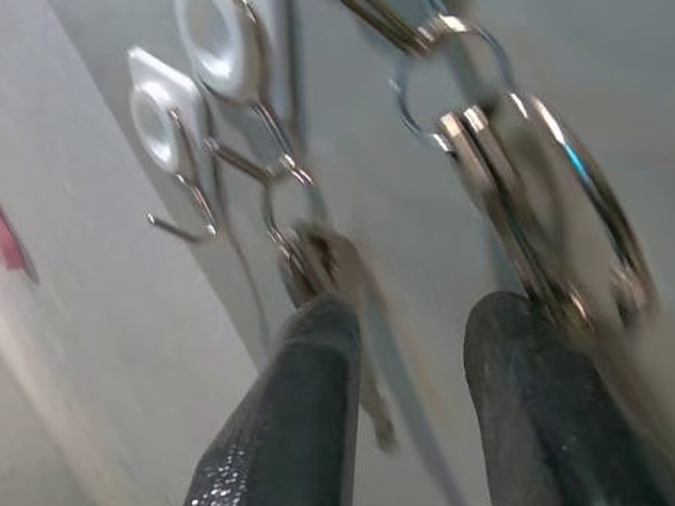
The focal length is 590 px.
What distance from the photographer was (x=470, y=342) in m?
0.100

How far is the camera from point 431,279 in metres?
0.123

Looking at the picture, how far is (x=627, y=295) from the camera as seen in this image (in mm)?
84

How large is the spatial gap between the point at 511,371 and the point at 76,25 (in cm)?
21.9

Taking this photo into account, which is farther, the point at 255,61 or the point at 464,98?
the point at 255,61

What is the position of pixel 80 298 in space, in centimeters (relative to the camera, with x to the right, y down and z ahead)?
(-20.6, 3.8, 48.4)

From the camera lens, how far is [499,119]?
0.088 m

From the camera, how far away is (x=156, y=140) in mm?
205

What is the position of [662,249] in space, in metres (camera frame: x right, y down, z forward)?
(0.044, 0.000, 0.078)

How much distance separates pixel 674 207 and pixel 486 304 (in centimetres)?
3.3

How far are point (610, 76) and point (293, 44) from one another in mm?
72

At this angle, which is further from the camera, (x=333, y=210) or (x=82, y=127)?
(x=82, y=127)

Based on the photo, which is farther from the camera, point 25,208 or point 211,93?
point 25,208

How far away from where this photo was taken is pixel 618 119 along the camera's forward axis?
7.4cm

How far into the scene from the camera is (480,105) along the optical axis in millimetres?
90

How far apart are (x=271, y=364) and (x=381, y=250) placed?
0.061m

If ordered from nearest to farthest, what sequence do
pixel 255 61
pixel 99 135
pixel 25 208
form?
1. pixel 255 61
2. pixel 99 135
3. pixel 25 208

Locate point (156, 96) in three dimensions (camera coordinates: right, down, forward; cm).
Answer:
(-5.5, -4.7, 18.5)

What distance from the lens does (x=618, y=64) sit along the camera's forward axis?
0.236 feet

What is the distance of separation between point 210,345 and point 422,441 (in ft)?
0.494

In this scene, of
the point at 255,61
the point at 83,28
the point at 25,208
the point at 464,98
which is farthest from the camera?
the point at 25,208

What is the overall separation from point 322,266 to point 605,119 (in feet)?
0.295

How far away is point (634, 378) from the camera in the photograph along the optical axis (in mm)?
91
